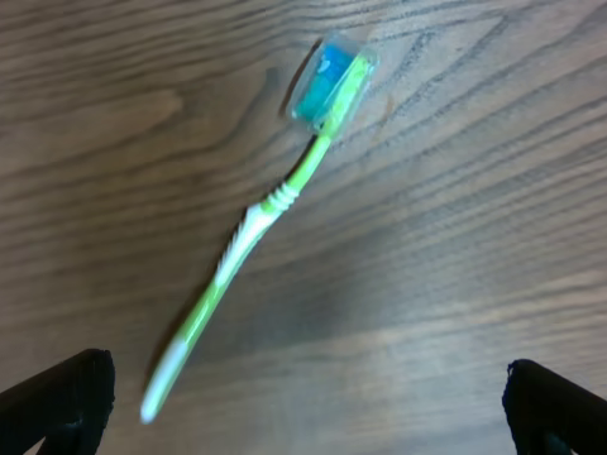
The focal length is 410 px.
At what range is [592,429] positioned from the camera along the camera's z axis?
0.217 feet

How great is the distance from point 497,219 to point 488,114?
0.046m

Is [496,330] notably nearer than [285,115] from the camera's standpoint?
No

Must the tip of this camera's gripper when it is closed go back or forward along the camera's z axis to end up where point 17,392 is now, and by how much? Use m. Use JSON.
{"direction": "back", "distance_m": 0.025}

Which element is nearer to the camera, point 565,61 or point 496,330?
point 565,61

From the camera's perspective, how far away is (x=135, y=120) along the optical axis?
16.3 centimetres

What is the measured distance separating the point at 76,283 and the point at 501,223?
0.190 metres

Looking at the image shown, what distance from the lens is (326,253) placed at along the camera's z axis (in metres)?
0.182

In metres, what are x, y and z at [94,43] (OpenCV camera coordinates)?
(-0.079, -0.070, 0.155)

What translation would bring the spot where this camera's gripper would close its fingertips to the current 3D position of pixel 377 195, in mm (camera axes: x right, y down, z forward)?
(32, -48, 81)

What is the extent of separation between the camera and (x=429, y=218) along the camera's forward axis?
0.179 metres

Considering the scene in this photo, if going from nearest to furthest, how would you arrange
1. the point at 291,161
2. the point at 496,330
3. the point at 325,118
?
the point at 325,118 < the point at 291,161 < the point at 496,330

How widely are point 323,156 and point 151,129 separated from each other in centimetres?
7.0

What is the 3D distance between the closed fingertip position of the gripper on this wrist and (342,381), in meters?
0.115

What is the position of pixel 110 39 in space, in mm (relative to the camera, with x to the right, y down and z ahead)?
(-73, -71, 155)

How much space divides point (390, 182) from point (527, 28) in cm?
8.0

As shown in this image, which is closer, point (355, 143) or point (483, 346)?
point (355, 143)

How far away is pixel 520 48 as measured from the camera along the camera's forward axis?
0.161 meters

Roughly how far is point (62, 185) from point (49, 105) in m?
0.032

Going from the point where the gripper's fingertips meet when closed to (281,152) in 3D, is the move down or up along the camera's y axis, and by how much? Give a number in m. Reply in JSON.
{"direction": "up", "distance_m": 0.065}

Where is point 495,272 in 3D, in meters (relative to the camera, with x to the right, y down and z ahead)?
(0.088, 0.021, 0.188)

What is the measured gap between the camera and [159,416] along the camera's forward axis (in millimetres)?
202

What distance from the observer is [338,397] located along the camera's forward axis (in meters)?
0.203

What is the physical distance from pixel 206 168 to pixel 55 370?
105 millimetres

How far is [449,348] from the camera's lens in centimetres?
19.8

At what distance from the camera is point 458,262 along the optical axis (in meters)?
0.186

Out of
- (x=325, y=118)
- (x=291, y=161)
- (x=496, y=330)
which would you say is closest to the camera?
(x=325, y=118)
